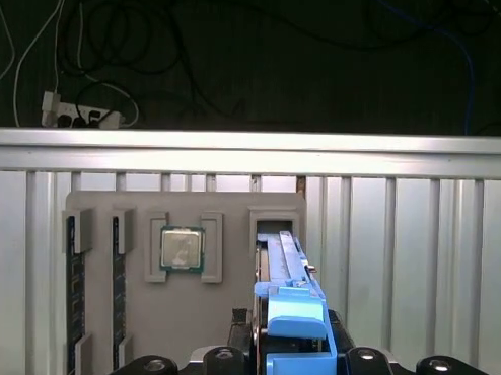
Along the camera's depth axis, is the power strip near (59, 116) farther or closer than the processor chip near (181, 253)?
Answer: Farther
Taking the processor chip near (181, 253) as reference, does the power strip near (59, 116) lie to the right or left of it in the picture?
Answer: Left
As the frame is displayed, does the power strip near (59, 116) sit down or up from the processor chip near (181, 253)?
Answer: Up
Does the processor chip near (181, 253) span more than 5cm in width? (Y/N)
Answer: N
